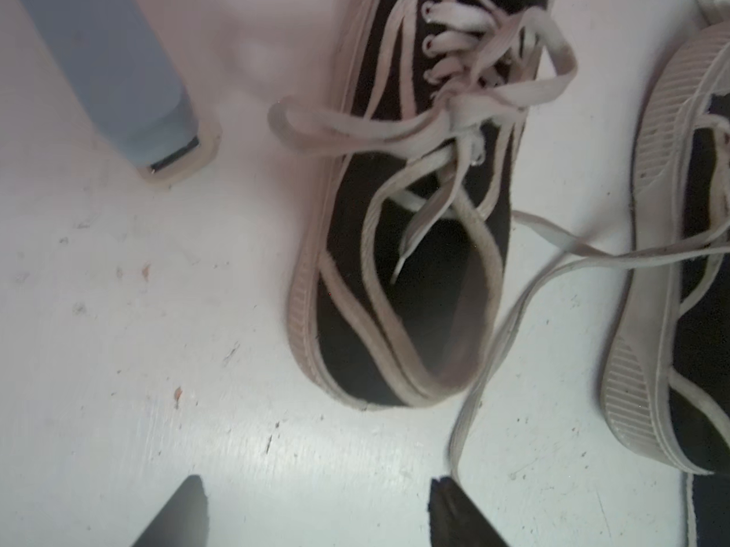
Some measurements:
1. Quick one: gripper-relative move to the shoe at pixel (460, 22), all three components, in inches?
2.5 inches right, 4.1 inches up, 5.3 inches forward
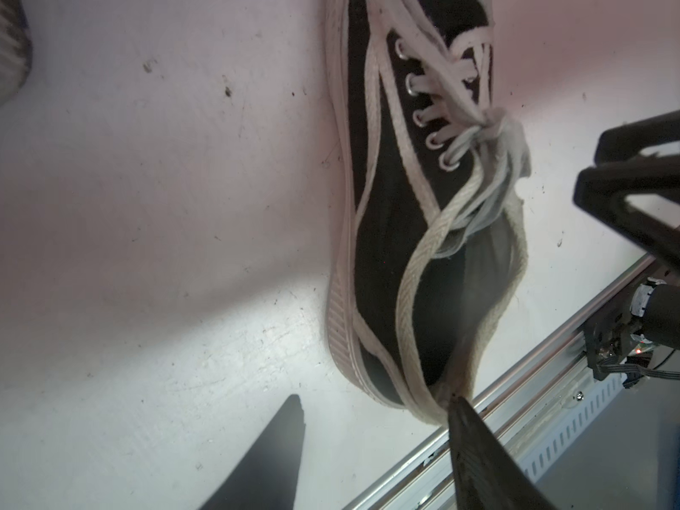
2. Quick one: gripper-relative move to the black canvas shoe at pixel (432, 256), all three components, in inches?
1.0 inches right, 1.2 inches up, 1.8 inches forward
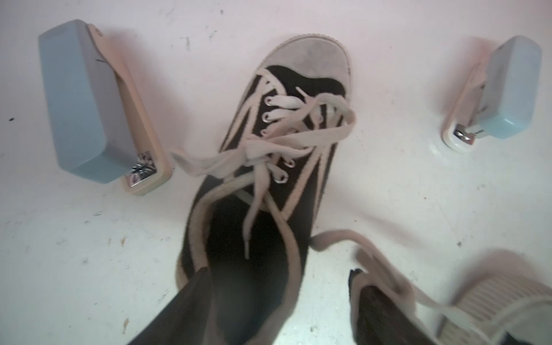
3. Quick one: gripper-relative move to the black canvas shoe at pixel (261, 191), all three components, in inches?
0.3 inches left, 1.1 inches up, 1.2 inches forward
